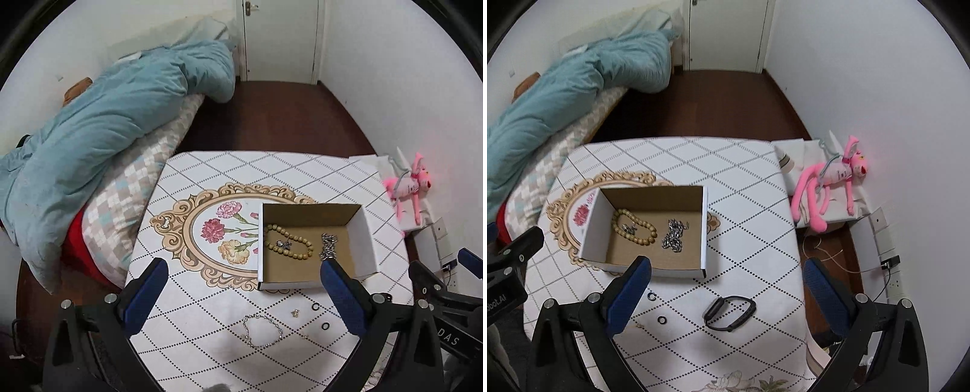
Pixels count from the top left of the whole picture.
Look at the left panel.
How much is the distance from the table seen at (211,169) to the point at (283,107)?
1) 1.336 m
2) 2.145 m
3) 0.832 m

1

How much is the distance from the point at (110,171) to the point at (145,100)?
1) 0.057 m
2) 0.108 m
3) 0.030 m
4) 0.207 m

4

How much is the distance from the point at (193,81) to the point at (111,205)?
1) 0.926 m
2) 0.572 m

2

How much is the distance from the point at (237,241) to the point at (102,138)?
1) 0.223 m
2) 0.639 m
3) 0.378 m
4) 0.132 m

3

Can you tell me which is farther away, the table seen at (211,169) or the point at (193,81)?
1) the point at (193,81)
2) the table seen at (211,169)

1

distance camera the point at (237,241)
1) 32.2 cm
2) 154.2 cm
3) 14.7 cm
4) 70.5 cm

1

